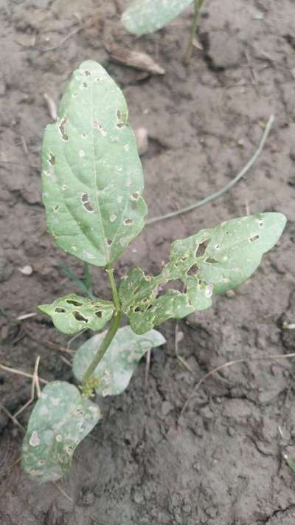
breadth of the thin stick at x=226, y=186 = 0.2 centimetres
the dead leaf fragment span = 2.4 centimetres
approx. length of the green leaf at x=92, y=170 = 5.4 centimetres
the thin stick at x=226, y=186 z-depth = 27.8 centimetres
camera-nearest of the green leaf at x=92, y=170 and the dead leaf fragment = the green leaf
est. distance the dead leaf fragment at x=134, y=59 to the green leaf at x=92, y=170 = 10.3 centimetres
